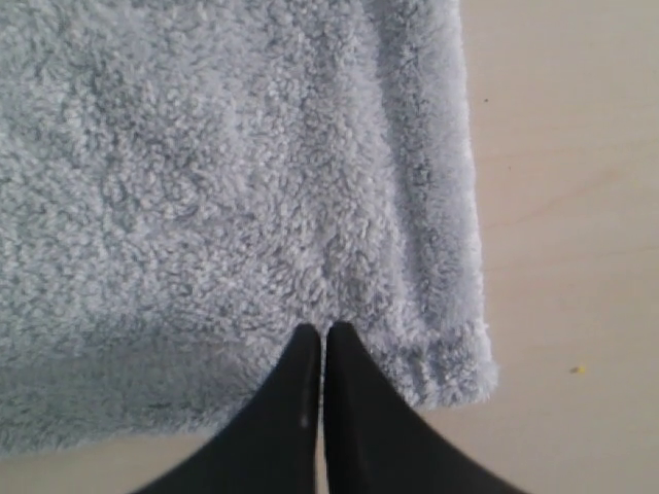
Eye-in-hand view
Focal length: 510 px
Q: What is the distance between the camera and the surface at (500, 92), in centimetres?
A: 15.3
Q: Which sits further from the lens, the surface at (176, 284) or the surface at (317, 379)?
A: surface at (176, 284)
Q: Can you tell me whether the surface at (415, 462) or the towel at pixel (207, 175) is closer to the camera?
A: surface at (415, 462)
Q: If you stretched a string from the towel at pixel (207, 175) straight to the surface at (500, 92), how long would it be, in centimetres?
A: 9.1
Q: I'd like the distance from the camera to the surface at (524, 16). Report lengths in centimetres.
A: 15.0
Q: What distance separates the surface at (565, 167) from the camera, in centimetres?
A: 15.7
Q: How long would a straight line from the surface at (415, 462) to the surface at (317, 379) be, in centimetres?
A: 3.0
